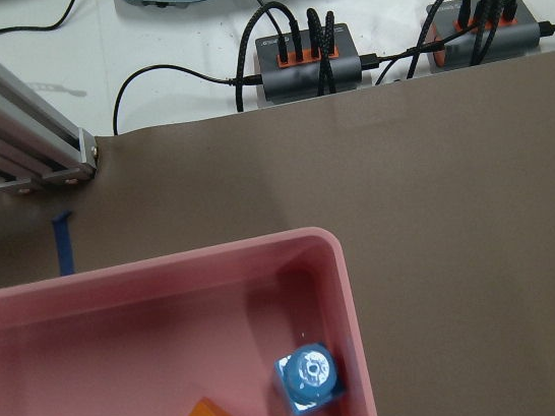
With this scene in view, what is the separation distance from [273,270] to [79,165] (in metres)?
0.149

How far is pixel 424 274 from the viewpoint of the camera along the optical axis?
0.324m

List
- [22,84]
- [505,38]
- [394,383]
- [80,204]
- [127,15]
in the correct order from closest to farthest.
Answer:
1. [22,84]
2. [394,383]
3. [80,204]
4. [505,38]
5. [127,15]

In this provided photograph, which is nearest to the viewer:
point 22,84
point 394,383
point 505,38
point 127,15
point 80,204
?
point 22,84

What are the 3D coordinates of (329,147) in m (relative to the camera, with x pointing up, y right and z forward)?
(0.044, 0.039, 0.346)

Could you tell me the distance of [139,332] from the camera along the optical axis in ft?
1.057

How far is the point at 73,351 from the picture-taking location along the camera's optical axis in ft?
1.055

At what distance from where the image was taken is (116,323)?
1.063 ft

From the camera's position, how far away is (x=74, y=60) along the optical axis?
48.8cm

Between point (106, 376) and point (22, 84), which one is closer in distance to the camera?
point (22, 84)

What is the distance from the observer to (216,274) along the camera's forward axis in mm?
290

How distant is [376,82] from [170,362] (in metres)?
0.309

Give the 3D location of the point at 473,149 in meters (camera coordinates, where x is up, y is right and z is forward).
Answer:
(0.043, 0.144, 0.341)

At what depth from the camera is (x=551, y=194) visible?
0.332 meters

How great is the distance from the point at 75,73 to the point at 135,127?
0.091m

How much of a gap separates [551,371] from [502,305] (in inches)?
2.02

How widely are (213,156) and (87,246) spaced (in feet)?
0.360

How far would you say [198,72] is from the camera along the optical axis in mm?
477

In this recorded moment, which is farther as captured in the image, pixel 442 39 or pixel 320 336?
pixel 442 39

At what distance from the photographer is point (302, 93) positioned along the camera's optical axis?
0.445 meters

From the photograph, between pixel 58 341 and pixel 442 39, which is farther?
pixel 442 39

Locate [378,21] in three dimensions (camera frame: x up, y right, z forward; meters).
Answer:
(0.193, 0.105, 0.481)

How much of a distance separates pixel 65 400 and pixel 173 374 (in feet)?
0.237
